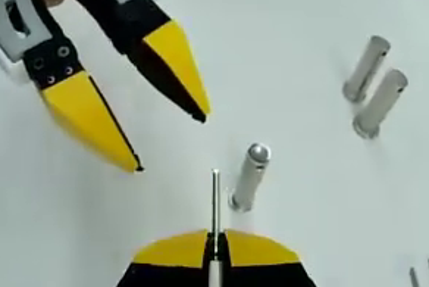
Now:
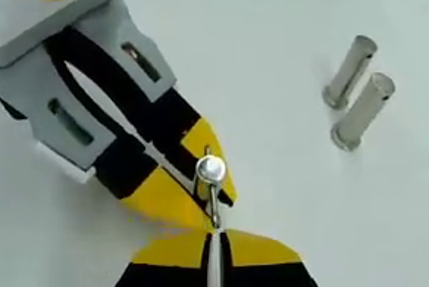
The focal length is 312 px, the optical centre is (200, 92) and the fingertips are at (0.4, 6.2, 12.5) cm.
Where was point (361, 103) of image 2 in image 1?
[379, 96]
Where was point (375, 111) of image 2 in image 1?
[391, 102]
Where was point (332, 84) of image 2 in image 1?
[351, 81]
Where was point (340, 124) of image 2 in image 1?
[360, 115]
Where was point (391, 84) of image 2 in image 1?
[404, 79]
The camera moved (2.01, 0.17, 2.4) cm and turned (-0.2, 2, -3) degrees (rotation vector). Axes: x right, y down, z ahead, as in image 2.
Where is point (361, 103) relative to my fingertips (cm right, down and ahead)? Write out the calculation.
Same point in image 1: (379, 96)
Lens distortion: too large to triangulate
Estimated depth ~ 19.3 cm
Right of the camera ~ 11.0 cm
Down from the camera ~ 0.8 cm
Offset = (right, down, depth) - fingertips = (11.0, 0.8, 19.3) - (0.4, 6.2, 12.5) = (10.6, -5.4, 6.8) cm
Between the fingers? no
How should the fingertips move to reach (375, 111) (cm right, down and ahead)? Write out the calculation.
Same point in image 1: (391, 102)
Lens distortion: too large to triangulate
Estimated depth ~ 18.6 cm
Right of the camera ~ 11.8 cm
Down from the camera ~ 1.3 cm
Offset = (right, down, depth) - fingertips = (11.8, 1.3, 18.6) - (0.4, 6.2, 12.5) = (11.4, -4.9, 6.1) cm
Between the fingers? no
